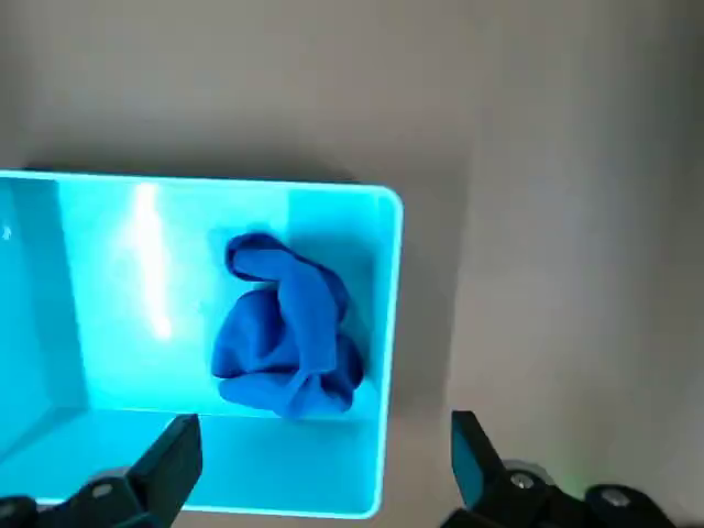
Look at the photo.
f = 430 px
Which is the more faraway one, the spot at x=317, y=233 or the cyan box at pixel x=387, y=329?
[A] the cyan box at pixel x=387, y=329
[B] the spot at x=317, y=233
B
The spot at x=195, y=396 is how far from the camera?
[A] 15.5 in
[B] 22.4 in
A
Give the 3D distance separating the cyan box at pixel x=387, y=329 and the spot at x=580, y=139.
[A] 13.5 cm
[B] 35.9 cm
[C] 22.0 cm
C
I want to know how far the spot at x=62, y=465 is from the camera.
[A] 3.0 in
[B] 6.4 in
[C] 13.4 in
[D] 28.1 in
C
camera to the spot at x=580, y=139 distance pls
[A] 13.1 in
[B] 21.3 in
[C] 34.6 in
A
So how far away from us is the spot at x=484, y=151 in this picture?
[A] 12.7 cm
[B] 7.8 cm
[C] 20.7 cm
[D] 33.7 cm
D
